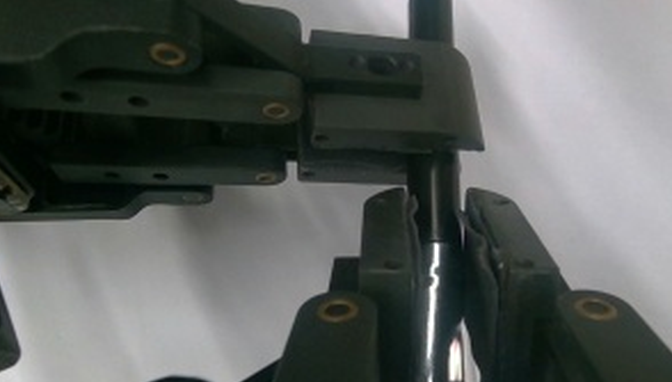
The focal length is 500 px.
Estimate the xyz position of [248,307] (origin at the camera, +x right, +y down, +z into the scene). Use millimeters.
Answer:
(-27, 37, 160)

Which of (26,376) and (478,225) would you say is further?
(26,376)

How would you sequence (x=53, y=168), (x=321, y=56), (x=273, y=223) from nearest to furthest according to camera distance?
(x=321, y=56) < (x=53, y=168) < (x=273, y=223)

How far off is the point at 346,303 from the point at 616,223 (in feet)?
0.324

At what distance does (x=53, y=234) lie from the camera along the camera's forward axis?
18.5cm

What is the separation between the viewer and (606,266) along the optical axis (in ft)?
0.427

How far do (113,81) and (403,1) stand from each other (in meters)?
0.105

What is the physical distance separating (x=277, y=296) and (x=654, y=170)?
118mm

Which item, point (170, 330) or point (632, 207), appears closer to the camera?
point (632, 207)

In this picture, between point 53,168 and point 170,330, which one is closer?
point 53,168

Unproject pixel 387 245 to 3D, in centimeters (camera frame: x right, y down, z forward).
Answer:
(0.8, 0.9, 7.7)

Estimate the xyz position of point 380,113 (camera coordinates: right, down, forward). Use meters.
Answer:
(0.008, -0.013, 0.082)

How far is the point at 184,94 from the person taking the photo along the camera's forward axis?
9.1cm

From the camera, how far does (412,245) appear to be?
79 mm

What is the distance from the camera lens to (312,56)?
82mm

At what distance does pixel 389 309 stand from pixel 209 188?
0.076 meters

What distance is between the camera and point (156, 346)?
0.549ft

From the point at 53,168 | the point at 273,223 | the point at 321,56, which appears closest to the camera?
the point at 321,56

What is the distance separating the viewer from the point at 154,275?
0.564 feet

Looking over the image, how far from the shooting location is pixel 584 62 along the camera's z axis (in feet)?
0.464

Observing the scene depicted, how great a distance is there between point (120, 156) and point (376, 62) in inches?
2.58

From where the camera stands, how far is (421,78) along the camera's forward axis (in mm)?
84

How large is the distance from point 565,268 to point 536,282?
75mm
